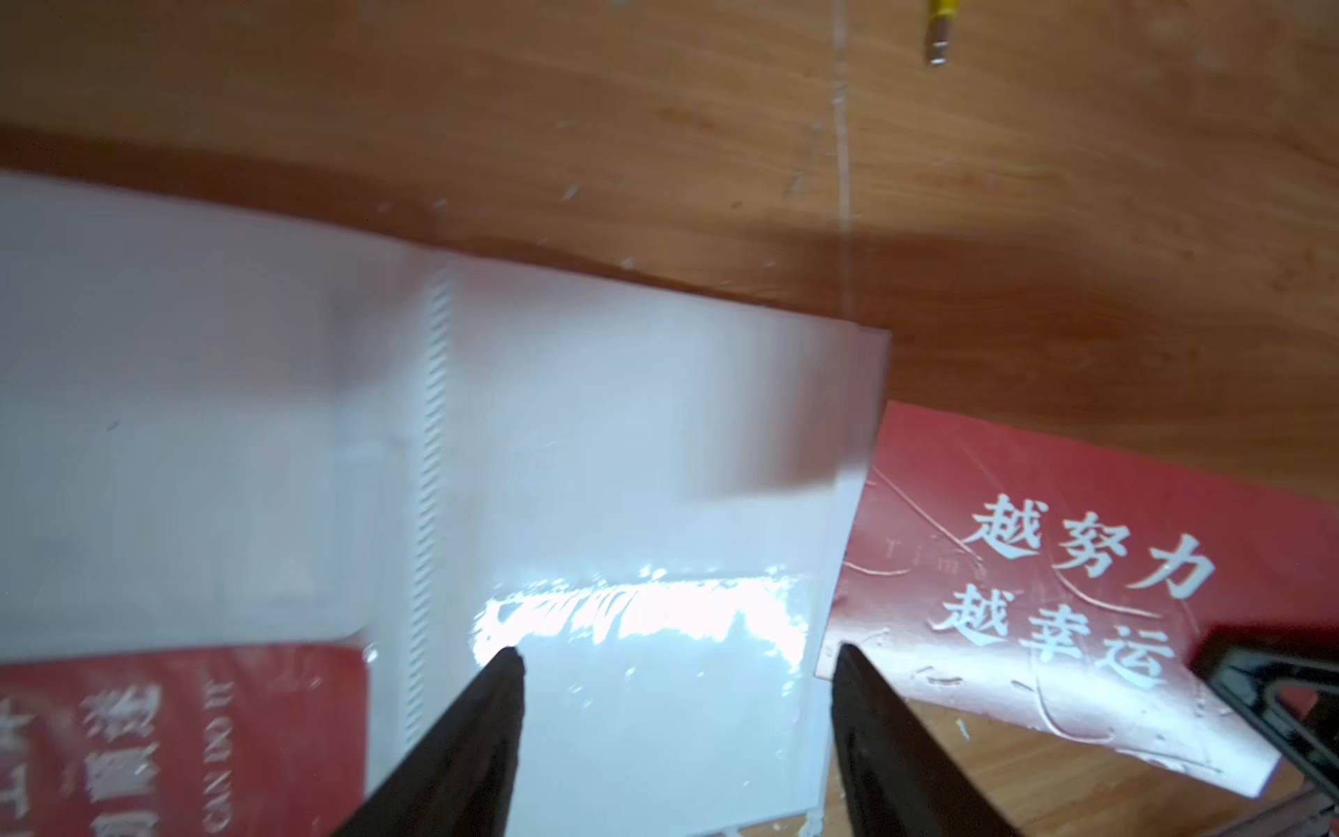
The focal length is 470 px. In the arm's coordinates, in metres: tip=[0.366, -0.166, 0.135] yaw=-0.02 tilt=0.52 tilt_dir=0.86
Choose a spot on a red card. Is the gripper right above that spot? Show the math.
Red card: pixel (1048, 565)
Spot straight below the gripper: (585, 524)
Error right in the image ≈ 0.143 m
Error up in the image ≈ -0.004 m
Image right, in the arm's axes = (cos(yaw), sin(yaw)) = (cos(-0.02), sin(-0.02)) = (1.000, -0.020)
Image up, in the arm's axes = (-sin(yaw), cos(yaw)) = (0.020, 1.000)
Move = error right · image right + error up · image up = 0.143 · (1.000, -0.020) + (-0.004) · (0.020, 1.000) = (0.143, -0.007) m
Target = tip + move = (0.366, -0.166) + (0.143, -0.007) = (0.509, -0.173) m
Length of the move = √(0.143² + (-0.007)²) = 0.143 m
Lined up (within 0.02 m)? 0.143 ≥ 0.02, so no
